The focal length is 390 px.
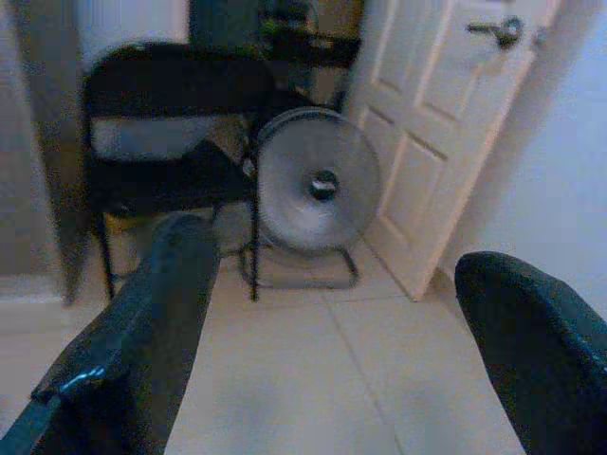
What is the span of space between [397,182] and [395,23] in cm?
55.0

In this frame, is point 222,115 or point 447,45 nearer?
point 222,115

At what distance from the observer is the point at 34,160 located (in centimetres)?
80.3

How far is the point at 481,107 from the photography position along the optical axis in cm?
101.5

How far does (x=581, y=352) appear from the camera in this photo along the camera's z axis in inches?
2.45

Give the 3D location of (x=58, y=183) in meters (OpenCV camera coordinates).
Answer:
(-0.587, -0.103, 0.910)

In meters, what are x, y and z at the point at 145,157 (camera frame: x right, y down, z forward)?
(-0.393, -0.168, 0.942)

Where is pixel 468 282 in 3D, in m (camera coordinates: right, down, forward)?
(0.041, 0.014, 0.100)

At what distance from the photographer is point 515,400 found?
0.08m

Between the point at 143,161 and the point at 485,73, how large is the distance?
0.90 m

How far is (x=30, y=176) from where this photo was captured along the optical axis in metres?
0.83

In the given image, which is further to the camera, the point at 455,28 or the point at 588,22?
the point at 455,28

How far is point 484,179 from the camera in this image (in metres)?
1.14

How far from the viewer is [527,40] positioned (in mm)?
902

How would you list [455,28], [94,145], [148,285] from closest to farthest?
[148,285] → [94,145] → [455,28]

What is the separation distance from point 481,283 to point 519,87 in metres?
1.13

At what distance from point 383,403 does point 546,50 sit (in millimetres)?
957

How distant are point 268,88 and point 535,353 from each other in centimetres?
89.1

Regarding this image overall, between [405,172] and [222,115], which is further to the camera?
[405,172]

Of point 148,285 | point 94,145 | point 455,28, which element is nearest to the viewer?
point 148,285

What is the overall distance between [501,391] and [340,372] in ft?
3.19

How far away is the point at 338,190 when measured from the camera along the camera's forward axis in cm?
113.6

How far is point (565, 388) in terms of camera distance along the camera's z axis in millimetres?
64
